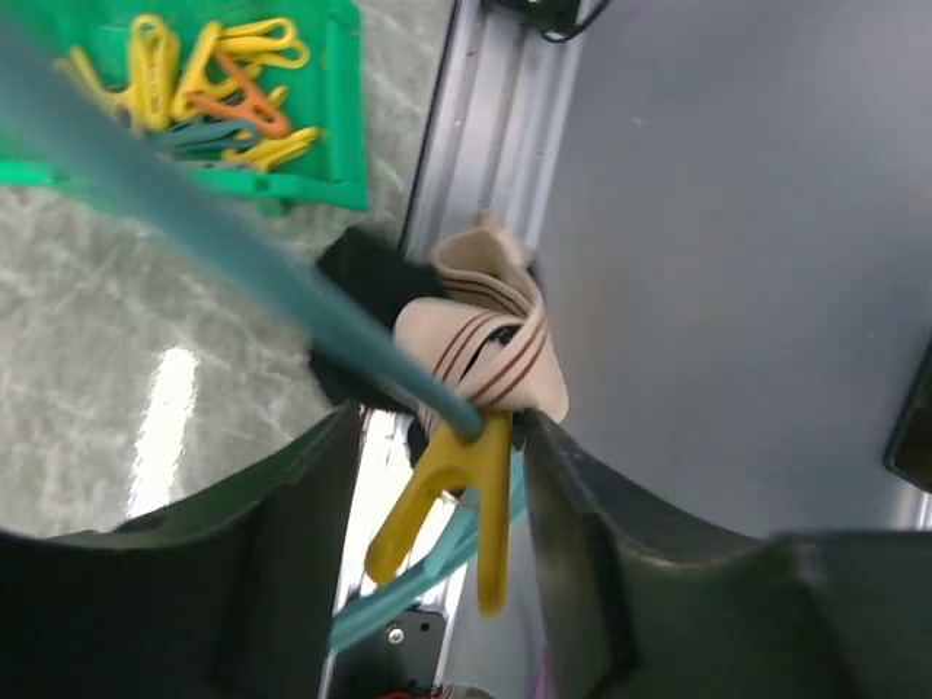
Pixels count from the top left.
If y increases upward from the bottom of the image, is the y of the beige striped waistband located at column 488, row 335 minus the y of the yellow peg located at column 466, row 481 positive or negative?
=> Positive
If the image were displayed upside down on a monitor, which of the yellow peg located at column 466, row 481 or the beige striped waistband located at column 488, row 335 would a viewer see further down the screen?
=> The beige striped waistband
